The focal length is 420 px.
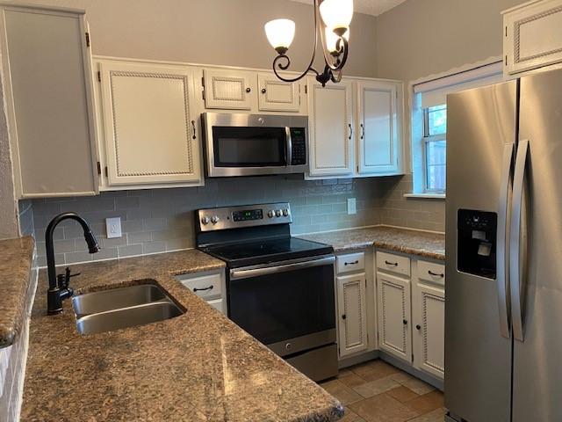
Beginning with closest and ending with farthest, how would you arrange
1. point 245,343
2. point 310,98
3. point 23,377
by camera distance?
point 23,377, point 245,343, point 310,98

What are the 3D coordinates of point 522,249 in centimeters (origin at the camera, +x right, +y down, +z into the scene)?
(100, 16, 172)

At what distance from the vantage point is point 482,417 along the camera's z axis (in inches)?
78.4

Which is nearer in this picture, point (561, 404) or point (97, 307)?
point (561, 404)

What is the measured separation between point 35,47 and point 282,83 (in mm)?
1464

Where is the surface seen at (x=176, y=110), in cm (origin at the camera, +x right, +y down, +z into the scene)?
(-63, -61, 251)

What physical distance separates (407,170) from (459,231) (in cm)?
142

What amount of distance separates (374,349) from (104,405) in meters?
2.40

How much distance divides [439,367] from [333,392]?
0.67 metres

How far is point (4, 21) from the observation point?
1.81 meters

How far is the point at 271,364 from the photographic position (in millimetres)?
1089

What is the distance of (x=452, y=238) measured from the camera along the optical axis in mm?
2066

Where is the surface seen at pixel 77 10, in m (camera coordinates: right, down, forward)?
(-0.93, -0.91, 1.91)

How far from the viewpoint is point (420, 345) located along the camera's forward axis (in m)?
2.64

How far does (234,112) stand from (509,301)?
6.12ft

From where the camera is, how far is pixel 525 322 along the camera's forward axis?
1.75 m

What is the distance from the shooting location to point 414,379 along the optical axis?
276cm

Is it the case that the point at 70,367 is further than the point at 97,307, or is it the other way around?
the point at 97,307

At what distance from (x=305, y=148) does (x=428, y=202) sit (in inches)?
43.0

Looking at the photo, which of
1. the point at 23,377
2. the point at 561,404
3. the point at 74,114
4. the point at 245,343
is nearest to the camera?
the point at 23,377

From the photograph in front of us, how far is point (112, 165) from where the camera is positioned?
2373 millimetres

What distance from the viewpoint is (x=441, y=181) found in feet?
10.7

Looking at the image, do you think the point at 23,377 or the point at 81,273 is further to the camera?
the point at 81,273
